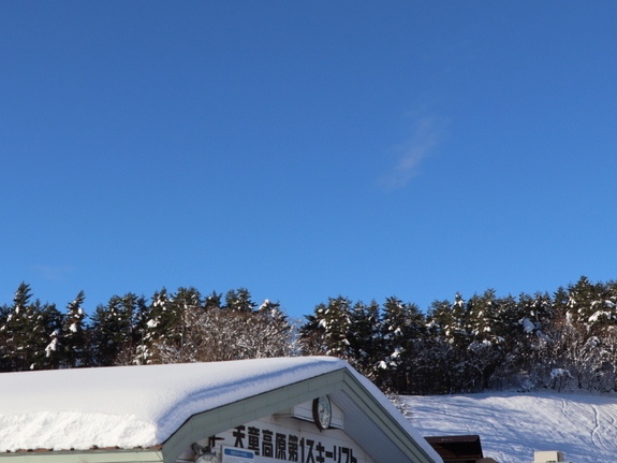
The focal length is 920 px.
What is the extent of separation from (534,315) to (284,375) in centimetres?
6893

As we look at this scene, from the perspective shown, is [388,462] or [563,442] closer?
[388,462]

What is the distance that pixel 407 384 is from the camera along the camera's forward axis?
7519 centimetres

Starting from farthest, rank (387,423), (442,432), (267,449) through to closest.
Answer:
(442,432)
(387,423)
(267,449)

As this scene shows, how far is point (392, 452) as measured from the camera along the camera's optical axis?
60.8ft

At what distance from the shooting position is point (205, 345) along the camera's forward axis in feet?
173

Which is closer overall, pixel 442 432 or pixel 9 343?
pixel 442 432

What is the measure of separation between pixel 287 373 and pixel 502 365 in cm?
6432

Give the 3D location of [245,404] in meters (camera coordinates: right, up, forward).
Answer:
(-0.87, -2.37, 12.52)

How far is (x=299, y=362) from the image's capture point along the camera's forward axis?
48.8ft

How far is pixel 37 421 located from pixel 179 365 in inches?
188

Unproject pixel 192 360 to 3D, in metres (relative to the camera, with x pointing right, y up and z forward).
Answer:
(-6.82, -7.58, 53.38)

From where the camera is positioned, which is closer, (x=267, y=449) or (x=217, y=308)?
(x=267, y=449)

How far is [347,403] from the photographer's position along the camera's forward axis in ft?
54.8

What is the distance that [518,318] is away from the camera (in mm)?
77126

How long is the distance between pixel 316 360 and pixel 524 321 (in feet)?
210

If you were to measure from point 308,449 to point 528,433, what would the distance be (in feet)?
141

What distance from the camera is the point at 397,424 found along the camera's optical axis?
17770mm

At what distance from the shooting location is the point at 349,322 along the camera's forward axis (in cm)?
6873

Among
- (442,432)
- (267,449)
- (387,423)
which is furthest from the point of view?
(442,432)

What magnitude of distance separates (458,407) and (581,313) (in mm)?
23868

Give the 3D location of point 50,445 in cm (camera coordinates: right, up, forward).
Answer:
(-311, -259, 1080)

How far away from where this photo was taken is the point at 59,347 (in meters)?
71.0
